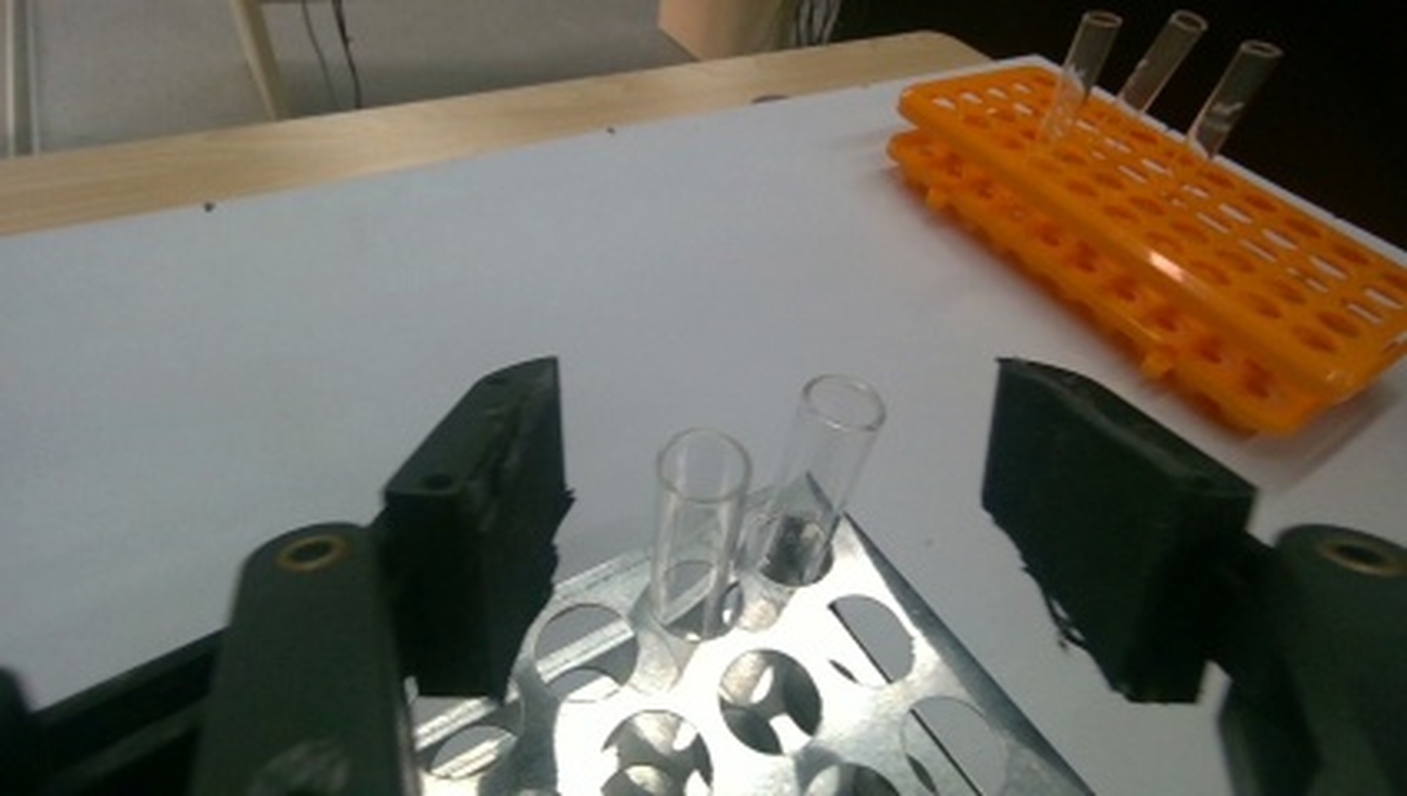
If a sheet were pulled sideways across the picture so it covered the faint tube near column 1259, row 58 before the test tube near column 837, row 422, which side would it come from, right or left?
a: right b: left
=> a
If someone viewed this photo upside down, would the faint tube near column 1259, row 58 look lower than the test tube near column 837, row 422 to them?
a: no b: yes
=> b
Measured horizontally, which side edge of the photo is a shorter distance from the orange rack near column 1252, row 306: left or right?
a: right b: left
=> a
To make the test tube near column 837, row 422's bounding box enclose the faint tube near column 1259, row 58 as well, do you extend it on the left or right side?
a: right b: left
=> a
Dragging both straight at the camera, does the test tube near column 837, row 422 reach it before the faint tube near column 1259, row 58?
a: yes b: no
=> a
